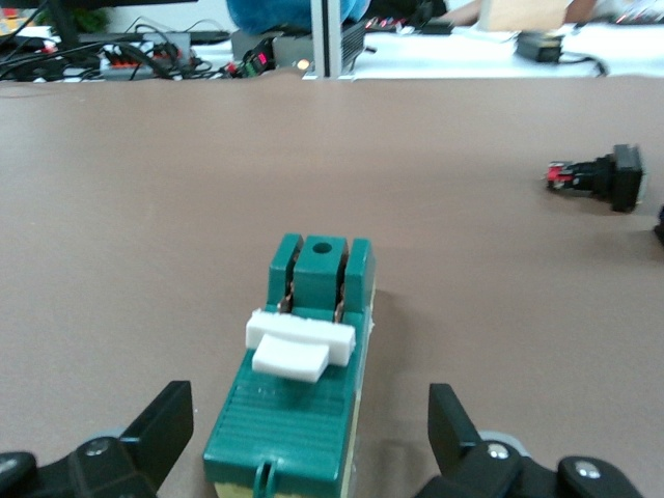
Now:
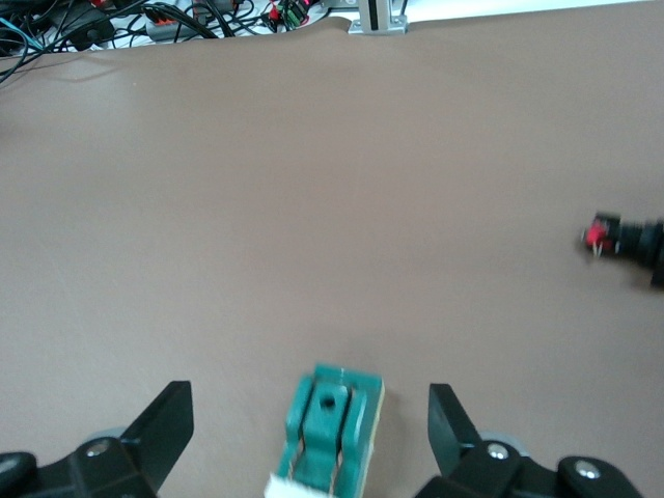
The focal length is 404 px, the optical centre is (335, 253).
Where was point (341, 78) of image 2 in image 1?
[298, 101]
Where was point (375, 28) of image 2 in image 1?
[327, 76]
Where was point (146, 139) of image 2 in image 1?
[90, 132]
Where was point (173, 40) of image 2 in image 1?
[128, 80]
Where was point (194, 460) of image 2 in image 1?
[124, 372]
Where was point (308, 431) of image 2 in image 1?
[302, 269]
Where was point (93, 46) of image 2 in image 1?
[39, 79]
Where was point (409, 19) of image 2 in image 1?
[356, 76]
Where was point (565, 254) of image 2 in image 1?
[531, 194]
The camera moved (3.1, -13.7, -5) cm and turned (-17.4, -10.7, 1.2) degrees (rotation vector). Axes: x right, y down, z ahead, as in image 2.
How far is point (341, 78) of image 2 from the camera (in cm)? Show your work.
Match in image 1: (298, 101)
Lens distortion: small
Without the rotation = (298, 101) rotated by (17.4, 10.7, -1.2) degrees = (369, -63)
Disparity in y = -63 - 78 = -141 px
Pixels from centre = -63 - 253 = -316 px
Depth = (focal length * move down - pixels from centre * move ahead) / disparity = (404 * (-13.7) - (-316) * (-5)) / (-141) = (-5534.8 - 1580) / (-141) = -7114.8 / (-141) = 50.5 cm
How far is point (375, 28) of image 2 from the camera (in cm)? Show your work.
Match in image 1: (327, 76)
Lens distortion: small
Without the rotation = (327, 76) rotated by (17.4, 10.7, -1.2) degrees = (404, -104)
Disparity in y = -104 - 28 = -132 px
Pixels from centre = -104 - 253 = -357 px
Depth = (focal length * move down - pixels from centre * move ahead) / disparity = (404 * (-13.7) - (-357) * (-5)) / (-132) = (-5534.8 - 1785) / (-132) = -7319.8 / (-132) = 55.5 cm
